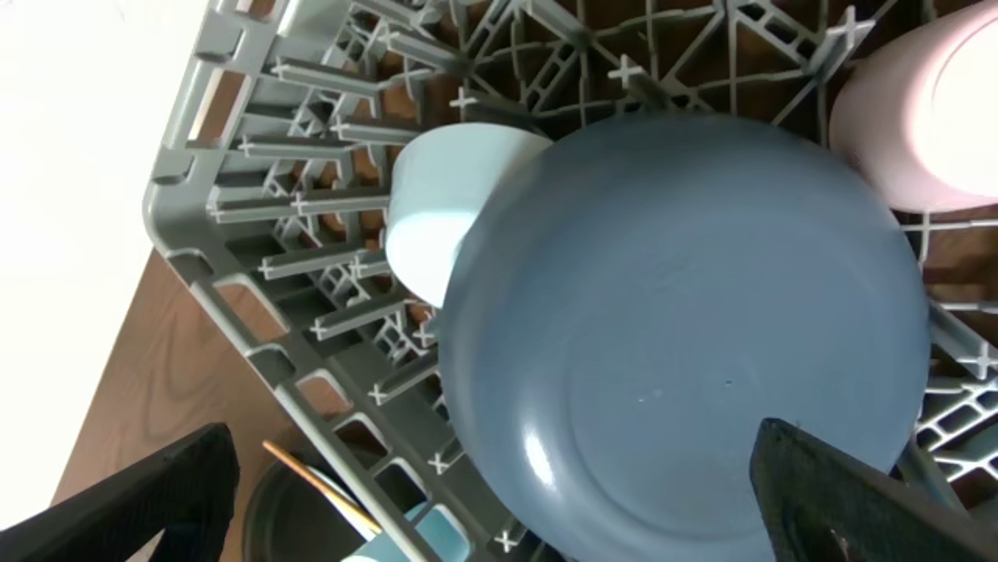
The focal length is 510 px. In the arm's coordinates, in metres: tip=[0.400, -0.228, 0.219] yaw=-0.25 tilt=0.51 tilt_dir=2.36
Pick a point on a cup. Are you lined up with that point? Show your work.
Cup: at (459, 158)
Going straight down, the gripper lands at: (605, 343)
Gap right in the image ~ -0.074 m
Gap up in the image ~ 0.064 m
Image right, in the arm's axes = (cos(yaw), sin(yaw)) = (cos(-0.25), sin(-0.25)) = (0.969, -0.247)
Image up, in the arm's axes = (-sin(yaw), cos(yaw)) = (0.247, 0.969)
Move = gap right * image right + gap up * image up = -0.074 * (0.969, -0.247) + 0.064 * (0.247, 0.969) = (-0.056, 0.080) m
Target = tip + move = (0.400, -0.228) + (-0.056, 0.080) = (0.344, -0.148) m
Length of the move = sqrt((-0.056)**2 + 0.080**2) = 0.098 m
Lined up (within 0.02 m)? 0.098 >= 0.02, so no
